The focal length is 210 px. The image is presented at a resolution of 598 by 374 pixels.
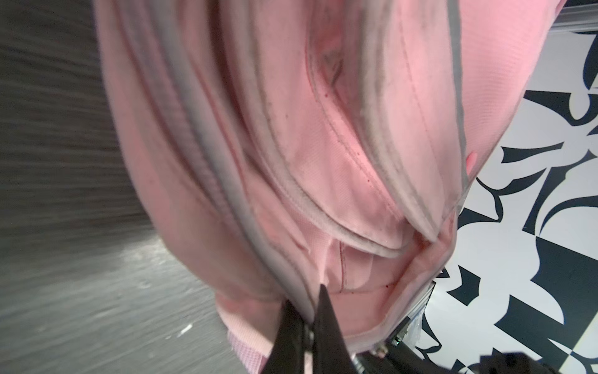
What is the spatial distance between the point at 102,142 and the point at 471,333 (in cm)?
92.3

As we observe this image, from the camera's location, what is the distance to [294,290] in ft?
0.27

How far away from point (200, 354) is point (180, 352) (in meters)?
0.01

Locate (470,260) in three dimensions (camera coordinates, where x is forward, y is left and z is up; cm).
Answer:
(63.5, -49.8, -22.9)

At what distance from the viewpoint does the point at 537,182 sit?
0.54 metres

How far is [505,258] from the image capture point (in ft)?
1.90

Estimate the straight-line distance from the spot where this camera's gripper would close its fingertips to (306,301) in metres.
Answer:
0.01

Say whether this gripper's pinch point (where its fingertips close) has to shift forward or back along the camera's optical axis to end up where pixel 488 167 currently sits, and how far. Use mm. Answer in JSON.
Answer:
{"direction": "forward", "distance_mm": 507}

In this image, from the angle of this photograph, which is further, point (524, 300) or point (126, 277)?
point (524, 300)

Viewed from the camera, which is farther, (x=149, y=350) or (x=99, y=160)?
(x=149, y=350)

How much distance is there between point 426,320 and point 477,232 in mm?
339

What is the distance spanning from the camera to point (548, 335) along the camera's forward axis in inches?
20.67

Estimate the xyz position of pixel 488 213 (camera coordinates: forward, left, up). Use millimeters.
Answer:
(603, -526, -92)

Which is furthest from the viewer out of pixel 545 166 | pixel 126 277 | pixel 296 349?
pixel 545 166

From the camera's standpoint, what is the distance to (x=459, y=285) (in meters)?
0.66

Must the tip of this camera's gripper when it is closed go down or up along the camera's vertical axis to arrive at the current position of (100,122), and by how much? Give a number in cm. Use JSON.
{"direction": "up", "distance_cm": 6.8}

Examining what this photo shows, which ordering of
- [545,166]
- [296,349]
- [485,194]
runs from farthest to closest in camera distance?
[485,194] → [545,166] → [296,349]

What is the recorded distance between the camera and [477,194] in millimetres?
621

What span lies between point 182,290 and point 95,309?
0.03 m

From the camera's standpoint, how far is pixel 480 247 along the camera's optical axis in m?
0.62

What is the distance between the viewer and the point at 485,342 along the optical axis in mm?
614

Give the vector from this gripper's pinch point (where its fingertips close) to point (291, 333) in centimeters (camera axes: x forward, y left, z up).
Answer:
(-2.8, 0.4, 0.6)

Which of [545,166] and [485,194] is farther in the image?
[485,194]

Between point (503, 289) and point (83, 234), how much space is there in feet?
2.80

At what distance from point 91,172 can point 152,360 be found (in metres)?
0.10

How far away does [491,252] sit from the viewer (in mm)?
599

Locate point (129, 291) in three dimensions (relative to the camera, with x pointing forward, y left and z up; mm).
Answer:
(90, 76, -45)
